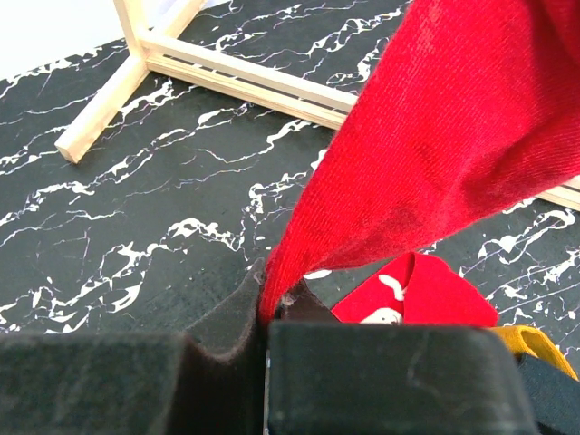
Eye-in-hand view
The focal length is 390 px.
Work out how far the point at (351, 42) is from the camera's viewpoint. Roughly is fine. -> ~47 centimetres
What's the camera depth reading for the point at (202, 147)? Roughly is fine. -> ~39 centimetres
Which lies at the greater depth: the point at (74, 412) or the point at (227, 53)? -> the point at (227, 53)
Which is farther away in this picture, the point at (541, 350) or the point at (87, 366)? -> the point at (541, 350)
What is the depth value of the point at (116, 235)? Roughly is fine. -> ~34 centimetres
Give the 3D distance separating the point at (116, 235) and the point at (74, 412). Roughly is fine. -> ~34 centimetres
